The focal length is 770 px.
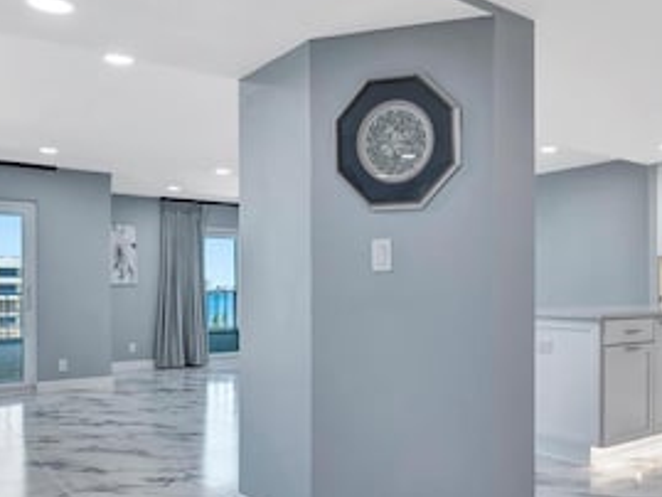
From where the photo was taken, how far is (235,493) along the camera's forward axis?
4.05m

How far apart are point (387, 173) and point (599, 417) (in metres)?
2.44

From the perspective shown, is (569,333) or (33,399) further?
(33,399)

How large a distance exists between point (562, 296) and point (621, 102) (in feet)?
10.6

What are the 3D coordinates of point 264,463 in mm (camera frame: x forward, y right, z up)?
(3504, -290, -987)

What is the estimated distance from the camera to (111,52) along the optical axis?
3550 millimetres

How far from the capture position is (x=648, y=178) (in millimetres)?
6573

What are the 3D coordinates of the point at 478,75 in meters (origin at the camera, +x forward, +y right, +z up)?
(2.87, 0.56, 0.65)

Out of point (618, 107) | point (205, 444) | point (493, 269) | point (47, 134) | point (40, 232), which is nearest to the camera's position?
point (493, 269)

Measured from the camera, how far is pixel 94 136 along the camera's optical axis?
671 centimetres

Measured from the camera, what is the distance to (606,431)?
14.8 ft

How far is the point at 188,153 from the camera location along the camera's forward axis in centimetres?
730

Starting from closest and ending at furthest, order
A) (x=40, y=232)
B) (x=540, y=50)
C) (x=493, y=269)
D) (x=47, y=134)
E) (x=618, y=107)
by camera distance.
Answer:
(x=493, y=269)
(x=540, y=50)
(x=618, y=107)
(x=47, y=134)
(x=40, y=232)

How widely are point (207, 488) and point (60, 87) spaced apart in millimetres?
2661

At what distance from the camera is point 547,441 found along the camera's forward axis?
15.7 ft

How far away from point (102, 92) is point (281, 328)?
8.37 ft

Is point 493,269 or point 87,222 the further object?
point 87,222

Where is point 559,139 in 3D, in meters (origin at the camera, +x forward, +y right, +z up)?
(5.55, 1.70, 0.80)

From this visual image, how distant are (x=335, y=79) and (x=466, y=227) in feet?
2.74

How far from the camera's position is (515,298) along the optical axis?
286 centimetres

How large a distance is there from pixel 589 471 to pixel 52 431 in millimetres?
4005

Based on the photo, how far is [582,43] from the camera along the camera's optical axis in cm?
344

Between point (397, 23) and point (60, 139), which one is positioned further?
point (60, 139)
